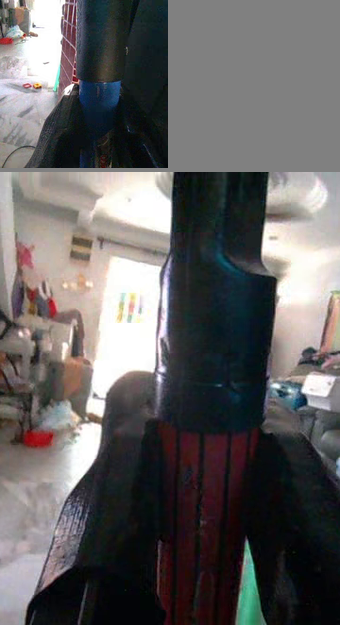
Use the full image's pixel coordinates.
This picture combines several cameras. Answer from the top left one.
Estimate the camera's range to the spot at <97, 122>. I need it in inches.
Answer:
3 inches
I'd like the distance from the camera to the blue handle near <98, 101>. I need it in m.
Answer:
0.06 meters
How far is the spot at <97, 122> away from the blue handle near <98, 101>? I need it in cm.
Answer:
1 centimeter
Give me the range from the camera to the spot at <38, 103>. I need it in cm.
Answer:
130 centimeters
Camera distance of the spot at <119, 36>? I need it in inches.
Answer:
2 inches
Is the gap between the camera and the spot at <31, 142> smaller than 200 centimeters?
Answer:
yep
